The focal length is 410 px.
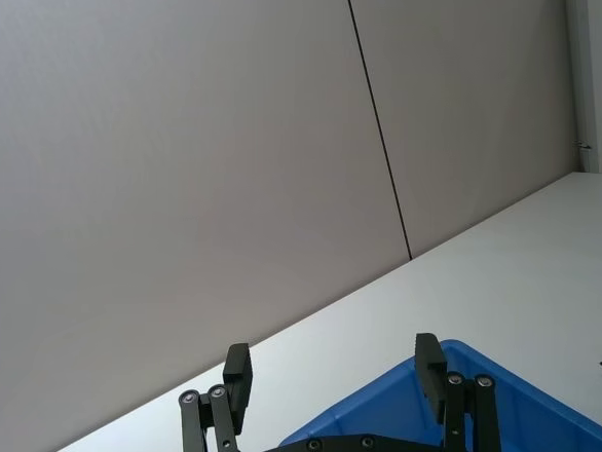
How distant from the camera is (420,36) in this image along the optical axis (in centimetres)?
57.2

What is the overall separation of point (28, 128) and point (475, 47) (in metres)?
0.610

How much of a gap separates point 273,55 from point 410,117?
0.225 meters

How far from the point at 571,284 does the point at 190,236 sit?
45.6 centimetres

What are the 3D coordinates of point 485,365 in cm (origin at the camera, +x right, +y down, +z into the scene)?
(13.9, 10.5, 30.2)

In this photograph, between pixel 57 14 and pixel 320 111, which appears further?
pixel 320 111

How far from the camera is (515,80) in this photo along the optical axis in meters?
0.662

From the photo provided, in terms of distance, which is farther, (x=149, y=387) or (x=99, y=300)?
(x=149, y=387)

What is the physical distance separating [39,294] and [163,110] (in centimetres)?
23.3

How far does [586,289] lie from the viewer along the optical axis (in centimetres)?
45.5

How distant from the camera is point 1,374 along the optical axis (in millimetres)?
418

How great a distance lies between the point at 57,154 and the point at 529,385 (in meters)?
0.466

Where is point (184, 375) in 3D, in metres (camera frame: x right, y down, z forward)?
(-0.143, 0.183, 0.504)

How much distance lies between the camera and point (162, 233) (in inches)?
18.55

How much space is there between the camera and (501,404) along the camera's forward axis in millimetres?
296

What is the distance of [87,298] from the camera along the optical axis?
17.50 inches

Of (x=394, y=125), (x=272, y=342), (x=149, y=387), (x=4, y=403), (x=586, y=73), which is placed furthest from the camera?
(x=586, y=73)

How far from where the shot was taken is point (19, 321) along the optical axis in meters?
0.418

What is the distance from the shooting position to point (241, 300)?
0.525 meters

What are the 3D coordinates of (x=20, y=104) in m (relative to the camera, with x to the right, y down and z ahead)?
(-0.274, -0.119, 0.395)

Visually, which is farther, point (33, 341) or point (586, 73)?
point (586, 73)

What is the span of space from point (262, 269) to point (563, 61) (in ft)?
2.131

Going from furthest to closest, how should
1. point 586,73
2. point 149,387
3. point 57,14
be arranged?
1. point 586,73
2. point 149,387
3. point 57,14
